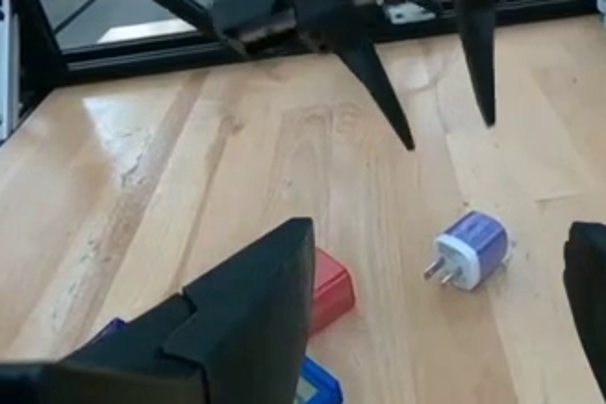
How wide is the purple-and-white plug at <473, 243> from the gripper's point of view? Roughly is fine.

Close to 4 cm.

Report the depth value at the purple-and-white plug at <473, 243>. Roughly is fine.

Roughly 33 cm.

